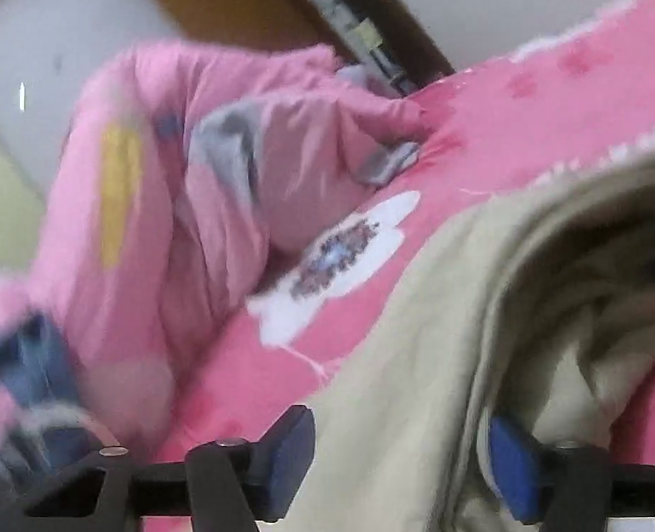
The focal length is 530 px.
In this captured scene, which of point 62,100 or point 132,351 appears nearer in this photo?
point 132,351

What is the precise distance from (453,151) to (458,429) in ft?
1.798

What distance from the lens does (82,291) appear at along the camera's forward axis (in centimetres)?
52.4

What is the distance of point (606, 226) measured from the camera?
0.570ft

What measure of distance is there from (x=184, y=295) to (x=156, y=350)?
0.103 m

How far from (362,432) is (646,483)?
174 millimetres

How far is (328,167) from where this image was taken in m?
0.705

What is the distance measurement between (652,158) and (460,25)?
83.54 inches

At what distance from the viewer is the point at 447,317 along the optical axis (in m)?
0.278

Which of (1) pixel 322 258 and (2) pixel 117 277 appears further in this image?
(1) pixel 322 258

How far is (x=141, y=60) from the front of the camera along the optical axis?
894 mm

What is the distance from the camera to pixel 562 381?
5.97 inches

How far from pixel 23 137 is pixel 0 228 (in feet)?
2.104

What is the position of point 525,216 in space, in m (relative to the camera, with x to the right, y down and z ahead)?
(0.063, -0.016, 0.162)

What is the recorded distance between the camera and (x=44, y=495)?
3.03 inches

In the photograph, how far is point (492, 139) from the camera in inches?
22.67

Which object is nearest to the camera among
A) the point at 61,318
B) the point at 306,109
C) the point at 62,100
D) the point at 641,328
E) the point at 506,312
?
the point at 506,312

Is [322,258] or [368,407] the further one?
[322,258]

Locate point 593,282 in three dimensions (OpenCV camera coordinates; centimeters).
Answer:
(9.5, 0.5, 17.4)

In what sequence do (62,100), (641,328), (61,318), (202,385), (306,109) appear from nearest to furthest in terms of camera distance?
(641,328) < (61,318) < (202,385) < (306,109) < (62,100)

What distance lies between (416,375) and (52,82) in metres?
2.844

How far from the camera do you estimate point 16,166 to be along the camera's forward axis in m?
2.082

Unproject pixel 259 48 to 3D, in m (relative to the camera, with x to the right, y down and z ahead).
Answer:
(-0.372, -1.115, 2.576)
